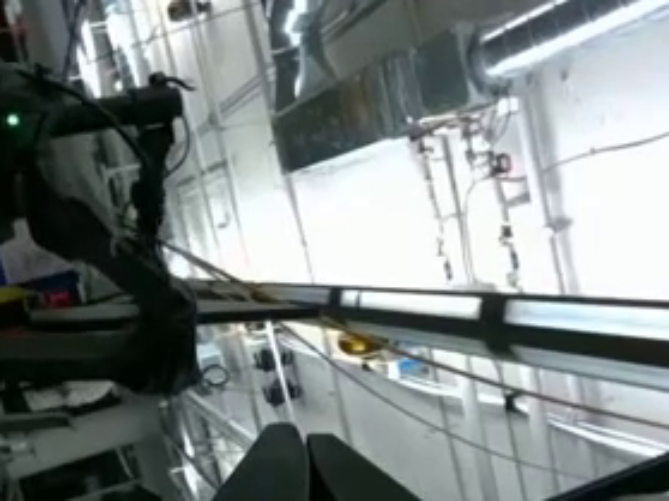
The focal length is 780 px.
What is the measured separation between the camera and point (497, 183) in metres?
2.770

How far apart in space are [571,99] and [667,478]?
5.772 ft

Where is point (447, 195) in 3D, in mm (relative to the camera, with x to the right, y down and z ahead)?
(405, -196, 2985)

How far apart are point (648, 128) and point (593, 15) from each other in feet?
1.149

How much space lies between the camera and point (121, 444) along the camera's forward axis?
3.595 meters

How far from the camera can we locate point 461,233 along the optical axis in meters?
2.956

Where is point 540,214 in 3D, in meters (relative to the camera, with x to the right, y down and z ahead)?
(0.662, -0.109, 2.660)

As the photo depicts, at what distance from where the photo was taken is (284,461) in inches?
3.53

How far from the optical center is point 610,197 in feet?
8.037

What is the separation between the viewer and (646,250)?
7.755 feet

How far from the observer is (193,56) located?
3894 millimetres

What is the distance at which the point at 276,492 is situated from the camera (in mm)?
80

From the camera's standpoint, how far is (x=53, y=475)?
3446 millimetres

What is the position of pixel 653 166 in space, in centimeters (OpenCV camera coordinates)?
(87.7, -22.5, 231.2)

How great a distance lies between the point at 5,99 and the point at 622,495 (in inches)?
29.69
